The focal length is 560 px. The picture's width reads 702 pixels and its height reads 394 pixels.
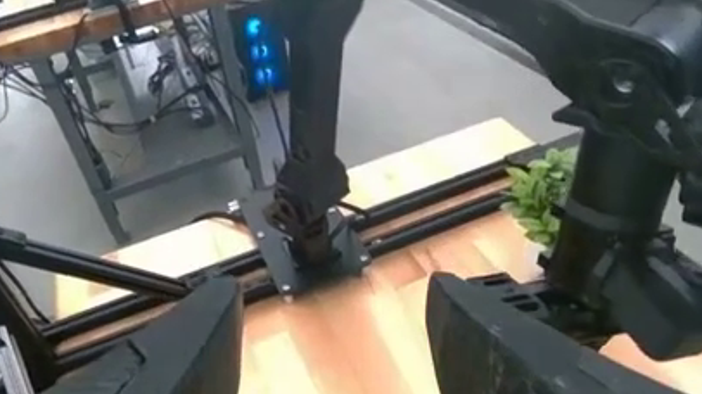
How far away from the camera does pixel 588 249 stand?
1.280 ft

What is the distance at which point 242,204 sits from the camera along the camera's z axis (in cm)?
82.7

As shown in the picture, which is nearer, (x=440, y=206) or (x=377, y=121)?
(x=440, y=206)

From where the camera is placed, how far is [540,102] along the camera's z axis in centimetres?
258.4

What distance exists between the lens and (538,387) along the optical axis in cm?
7.0

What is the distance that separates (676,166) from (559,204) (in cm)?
8.7

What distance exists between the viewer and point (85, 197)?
7.310 feet

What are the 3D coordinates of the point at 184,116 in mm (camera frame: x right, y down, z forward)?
(-726, -349, 2370)

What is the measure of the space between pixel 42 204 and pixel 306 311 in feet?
6.473

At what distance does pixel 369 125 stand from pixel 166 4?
1.128 m

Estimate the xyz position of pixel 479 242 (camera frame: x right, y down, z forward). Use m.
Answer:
(0.167, 0.061, 0.760)

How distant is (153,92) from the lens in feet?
8.282

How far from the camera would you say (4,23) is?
165.3cm

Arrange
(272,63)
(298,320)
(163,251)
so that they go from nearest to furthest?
1. (298,320)
2. (163,251)
3. (272,63)

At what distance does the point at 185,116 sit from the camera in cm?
236.8

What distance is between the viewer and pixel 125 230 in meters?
2.066

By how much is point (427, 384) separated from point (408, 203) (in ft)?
0.902

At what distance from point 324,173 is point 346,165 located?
174.7 cm

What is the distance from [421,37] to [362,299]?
2.733 metres

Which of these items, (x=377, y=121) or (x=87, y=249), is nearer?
(x=87, y=249)

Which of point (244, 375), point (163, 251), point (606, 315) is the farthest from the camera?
point (163, 251)

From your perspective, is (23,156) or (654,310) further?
(23,156)

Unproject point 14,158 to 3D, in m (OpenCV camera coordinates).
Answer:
(-1.614, -0.189, 2.519)
